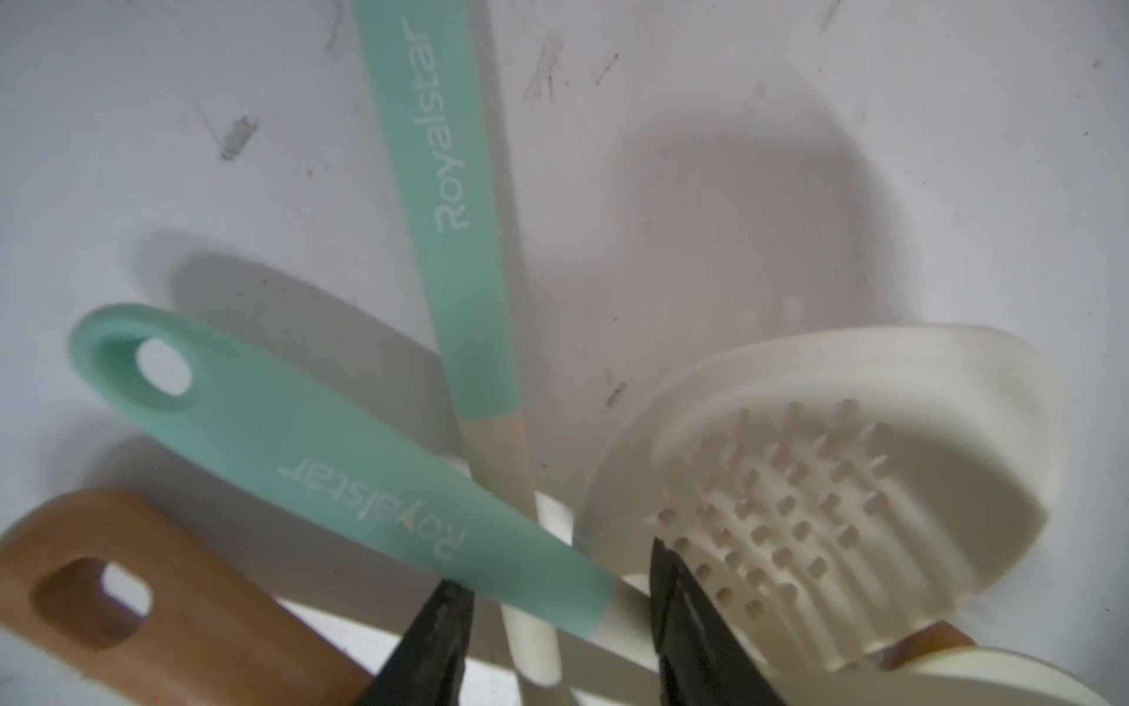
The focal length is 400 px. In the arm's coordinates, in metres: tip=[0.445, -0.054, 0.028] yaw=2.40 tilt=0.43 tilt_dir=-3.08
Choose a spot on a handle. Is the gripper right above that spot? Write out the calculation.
Handle: at (217, 645)
Going straight down, the gripper lands at: (546, 533)
Error right in the picture ≈ -0.064 m
Error up in the picture ≈ 0.008 m (as if seen from straight overhead; perspective puts the point's pixel below the landing spot)
Picture right, in the arm's axes = (cos(yaw), sin(yaw)) = (cos(2.40), sin(2.40)) = (-0.737, 0.675)
Picture up, in the arm's axes = (-sin(yaw), cos(yaw)) = (-0.675, -0.737)
Move = error right * picture right + error up * picture up = -0.064 * (-0.737, 0.675) + 0.008 * (-0.675, -0.737) = (0.042, -0.049) m
New position = tip + move = (0.445, -0.054) + (0.042, -0.049) = (0.487, -0.103) m
Distance to move = sqrt(0.042^2 + (-0.049)^2) = 0.065 m
Lined up (within 0.02 m)? 0.065 >= 0.02, so no
